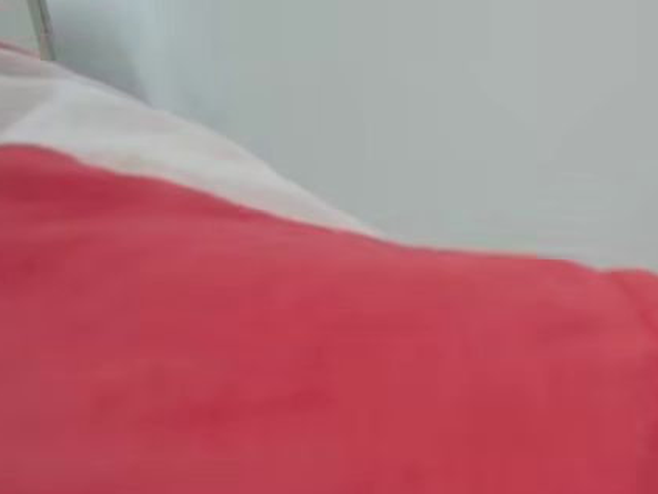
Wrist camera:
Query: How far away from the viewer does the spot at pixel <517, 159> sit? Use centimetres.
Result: 66.6 centimetres
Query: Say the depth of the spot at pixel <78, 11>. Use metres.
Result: 0.986 metres
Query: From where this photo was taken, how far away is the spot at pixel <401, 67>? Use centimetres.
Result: 74.6 centimetres
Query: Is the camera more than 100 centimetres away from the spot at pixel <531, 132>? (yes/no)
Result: no
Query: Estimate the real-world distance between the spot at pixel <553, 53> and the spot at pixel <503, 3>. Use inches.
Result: 2.4 inches
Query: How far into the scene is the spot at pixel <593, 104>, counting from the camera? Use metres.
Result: 0.596 metres
